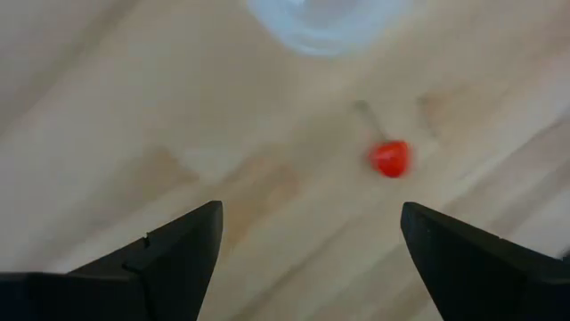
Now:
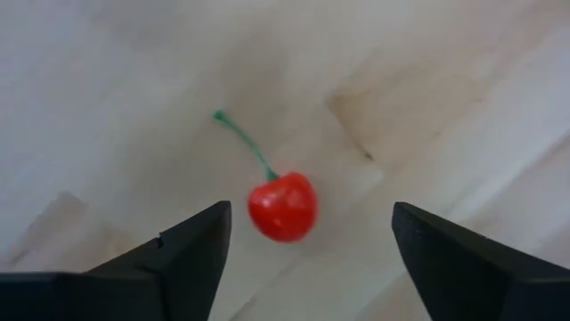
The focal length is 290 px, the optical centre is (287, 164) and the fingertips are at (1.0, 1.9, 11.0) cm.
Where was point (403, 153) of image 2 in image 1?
[452, 134]
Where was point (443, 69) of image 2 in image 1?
[484, 87]
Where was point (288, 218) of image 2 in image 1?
[394, 164]
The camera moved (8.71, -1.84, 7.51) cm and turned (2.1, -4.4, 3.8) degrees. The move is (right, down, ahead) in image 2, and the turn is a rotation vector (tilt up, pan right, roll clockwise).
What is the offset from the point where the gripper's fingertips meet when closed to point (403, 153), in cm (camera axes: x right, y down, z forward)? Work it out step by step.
In image 1: (452, 134)
Lens distortion: small
With the camera's turn undone = (452, 134) rotated by (-2.1, 4.4, -3.8) degrees = (480, 131)
Disparity in x = 480 − 403 = 77 px
Pixels from centre = 480 − 287 = 193 px
Depth = (focal length × move right − pixels from centre × move ahead) ÷ disparity = (290 × 8.71 − 193 × 7.51) ÷ 77 = (2525.9 − 1449.43) ÷ 77 = 1076.47 ÷ 77 = 14.0 cm
Right of the camera = (x − centre x) × depth ÷ focal length = (403 − 287) × 14.0 ÷ 290 = 5.6 cm
Down from the camera = (y − centre y) × depth ÷ focal length = (153 − 164) × 14.0 ÷ 290 = -0.5 cm
Offset = (right, down, depth) − fingertips = (5.6, -0.5, 14.0) − (1.0, 1.9, 11.0) = (4.6, -2.4, 3.0) cm
Between the fingers? no
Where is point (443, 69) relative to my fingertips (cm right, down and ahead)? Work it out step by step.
In image 1: (484, 87)
Lens distortion: small
With the camera's turn undone = (484, 87) rotated by (-2.1, 4.4, -3.8) degrees = (511, 80)
Disparity in x = 511 − 443 = 68 px
Pixels from centre = 511 − 287 = 224 px
Depth = (focal length × move right − pixels from centre × move ahead) ÷ disparity = (290 × 8.71 − 224 × 7.51) ÷ 68 = (2525.9 − 1682.24) ÷ 68 = 843.66 ÷ 68 = 12.4 cm
Right of the camera = (x − centre x) × depth ÷ focal length = (443 − 287) × 12.4 ÷ 290 = 6.7 cm
Down from the camera = (y − centre y) × depth ÷ focal length = (69 − 164) × 12.4 ÷ 290 = -4.1 cm
Offset = (right, down, depth) − fingertips = (6.7, -4.1, 12.4) − (1.0, 1.9, 11.0) = (5.7, -6.0, 1.4) cm
Between the fingers? no
